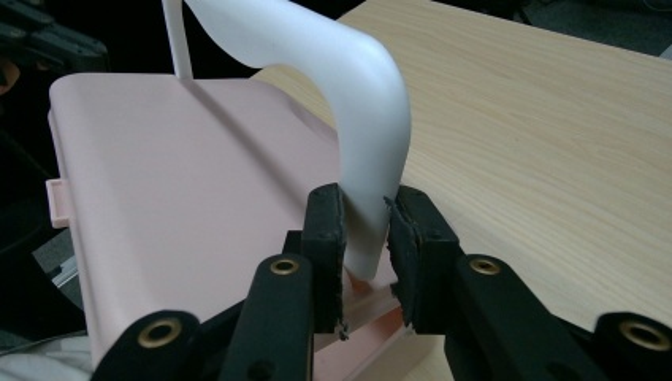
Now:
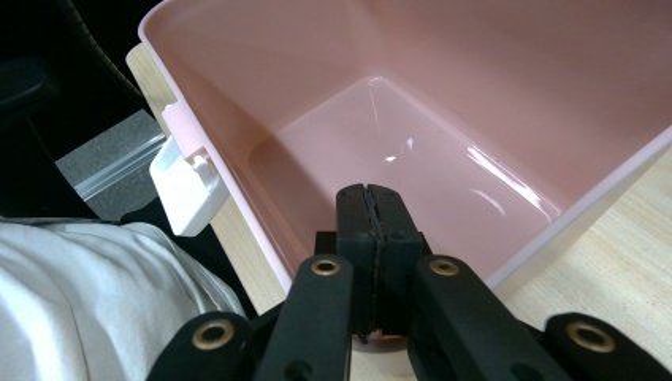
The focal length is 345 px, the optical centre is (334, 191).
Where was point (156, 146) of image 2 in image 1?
hidden
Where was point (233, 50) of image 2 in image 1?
hidden
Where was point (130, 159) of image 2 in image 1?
hidden
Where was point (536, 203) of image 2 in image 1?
hidden
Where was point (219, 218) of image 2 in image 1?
hidden
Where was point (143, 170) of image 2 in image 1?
hidden
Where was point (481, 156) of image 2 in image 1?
hidden
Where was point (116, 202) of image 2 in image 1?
hidden
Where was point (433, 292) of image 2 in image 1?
on the gripper
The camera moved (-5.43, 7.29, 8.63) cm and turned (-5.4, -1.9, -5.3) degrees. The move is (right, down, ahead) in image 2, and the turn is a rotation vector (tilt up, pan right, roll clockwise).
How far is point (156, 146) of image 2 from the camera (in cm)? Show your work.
In image 1: hidden, so can't triangulate
Estimated depth ≈ 120.4 cm
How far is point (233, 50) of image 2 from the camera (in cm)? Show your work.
In image 1: hidden, so can't triangulate
Estimated depth ≈ 22.6 cm
